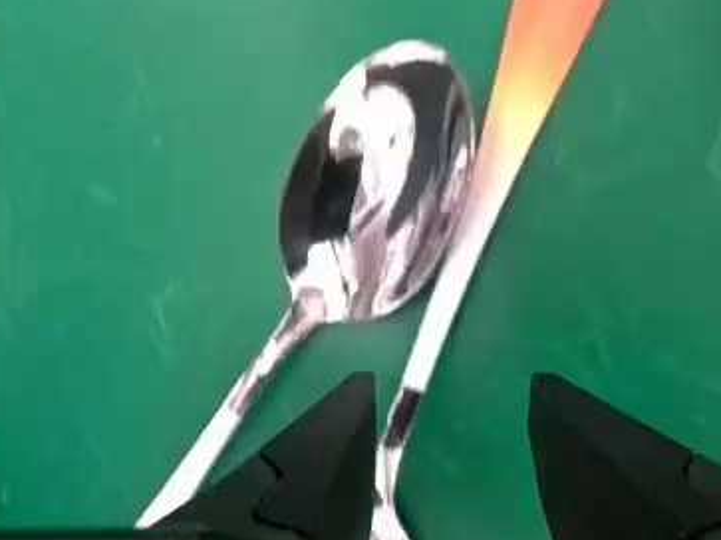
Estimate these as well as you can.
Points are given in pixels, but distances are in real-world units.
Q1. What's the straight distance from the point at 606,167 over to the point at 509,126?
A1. approximately 0.019 metres

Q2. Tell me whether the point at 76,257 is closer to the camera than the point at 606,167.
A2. no

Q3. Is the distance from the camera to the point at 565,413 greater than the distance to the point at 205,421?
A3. no

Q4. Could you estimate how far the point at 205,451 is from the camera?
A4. approximately 0.128 metres

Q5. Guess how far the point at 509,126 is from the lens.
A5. approximately 0.120 metres

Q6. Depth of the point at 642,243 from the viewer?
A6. approximately 0.111 metres

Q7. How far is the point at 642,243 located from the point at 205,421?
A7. approximately 0.089 metres

